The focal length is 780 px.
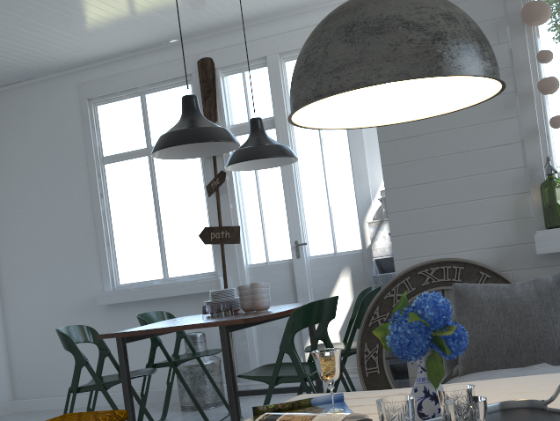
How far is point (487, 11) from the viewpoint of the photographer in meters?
4.68

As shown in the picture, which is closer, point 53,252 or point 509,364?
point 509,364

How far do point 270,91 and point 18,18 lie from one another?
239cm

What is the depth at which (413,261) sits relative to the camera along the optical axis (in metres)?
4.80

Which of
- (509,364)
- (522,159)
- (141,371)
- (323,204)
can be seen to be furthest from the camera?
(323,204)

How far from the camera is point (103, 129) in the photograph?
8575 millimetres

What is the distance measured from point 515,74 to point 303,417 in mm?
3091

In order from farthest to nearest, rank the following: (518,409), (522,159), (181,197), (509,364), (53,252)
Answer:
(53,252) > (181,197) > (522,159) > (509,364) > (518,409)

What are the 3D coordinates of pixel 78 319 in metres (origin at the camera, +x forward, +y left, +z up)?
(8.58, 2.22, -1.20)

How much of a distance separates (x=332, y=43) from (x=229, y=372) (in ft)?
10.5

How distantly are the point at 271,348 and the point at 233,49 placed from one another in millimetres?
2996

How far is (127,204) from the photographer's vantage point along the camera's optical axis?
844 cm

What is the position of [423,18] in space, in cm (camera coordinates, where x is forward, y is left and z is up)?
(195, -35, 47)

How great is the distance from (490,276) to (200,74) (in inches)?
173

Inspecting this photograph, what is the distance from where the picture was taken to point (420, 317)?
2064 mm

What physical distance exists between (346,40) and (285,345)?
9.17ft

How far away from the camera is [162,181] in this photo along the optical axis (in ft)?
27.2

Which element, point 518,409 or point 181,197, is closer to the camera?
point 518,409

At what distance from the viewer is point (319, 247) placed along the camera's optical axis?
24.9 ft

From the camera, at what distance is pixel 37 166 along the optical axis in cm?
882

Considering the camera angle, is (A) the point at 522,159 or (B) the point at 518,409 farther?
(A) the point at 522,159

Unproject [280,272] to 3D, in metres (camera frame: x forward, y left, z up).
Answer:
(7.72, 0.00, -0.62)

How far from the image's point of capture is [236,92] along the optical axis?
7.98m
